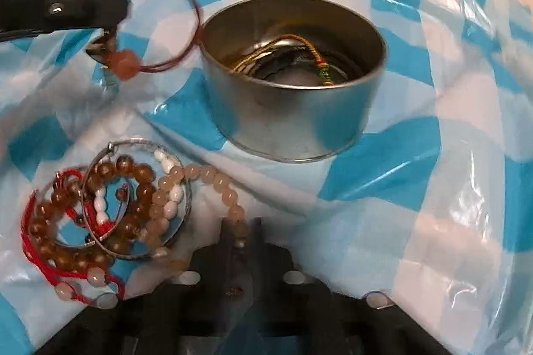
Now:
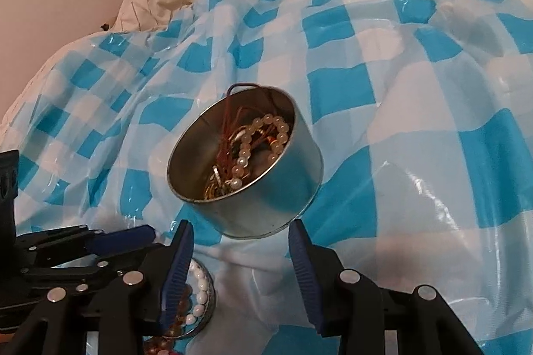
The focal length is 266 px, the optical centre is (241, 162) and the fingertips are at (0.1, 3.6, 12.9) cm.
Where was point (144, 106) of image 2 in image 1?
out of view
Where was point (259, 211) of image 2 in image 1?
[297, 126]
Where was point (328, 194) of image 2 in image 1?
[374, 146]
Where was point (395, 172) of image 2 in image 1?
[452, 157]
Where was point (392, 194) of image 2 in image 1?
[448, 173]
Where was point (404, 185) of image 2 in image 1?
[461, 172]
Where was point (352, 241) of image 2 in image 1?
[385, 204]
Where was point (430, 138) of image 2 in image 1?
[485, 145]
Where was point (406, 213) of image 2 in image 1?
[455, 199]
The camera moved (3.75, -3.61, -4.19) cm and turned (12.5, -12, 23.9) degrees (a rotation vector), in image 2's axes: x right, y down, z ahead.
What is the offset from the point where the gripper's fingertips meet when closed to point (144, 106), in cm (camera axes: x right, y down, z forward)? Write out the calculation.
Match in image 1: out of view, so can't triangulate
Estimated depth ≈ 31.4 cm
Right of the camera ≈ -12.1 cm
Down from the camera ≈ -7.1 cm
Offset = (right, down, depth) - fingertips = (-12.1, -7.1, 31.4) - (0.1, 3.6, 12.9) = (-12.2, -10.7, 18.5) cm
Would closing now pinch that exact spot? no
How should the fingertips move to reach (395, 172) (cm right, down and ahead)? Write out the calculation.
Match in image 1: (452, 157)
Lens distortion: too large to triangulate
Estimated depth ≈ 11.9 cm
Right of the camera ≈ 7.9 cm
Down from the camera ≈ 0.5 cm
Offset = (right, down, depth) - fingertips = (7.9, 0.5, 11.9) - (0.1, 3.6, 12.9) = (7.8, -3.1, -1.0) cm
Would closing now pinch that exact spot? no
